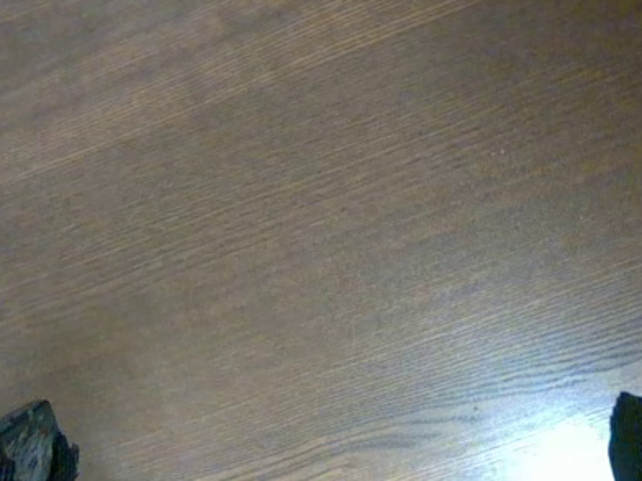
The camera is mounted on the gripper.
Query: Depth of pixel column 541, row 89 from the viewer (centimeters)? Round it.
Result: 38
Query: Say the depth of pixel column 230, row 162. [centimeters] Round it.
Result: 38
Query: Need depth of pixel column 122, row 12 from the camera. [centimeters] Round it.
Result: 38
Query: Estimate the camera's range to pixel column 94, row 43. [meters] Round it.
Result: 0.38
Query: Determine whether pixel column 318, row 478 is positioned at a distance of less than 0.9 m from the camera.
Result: Yes
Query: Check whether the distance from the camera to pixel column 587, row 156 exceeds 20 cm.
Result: Yes
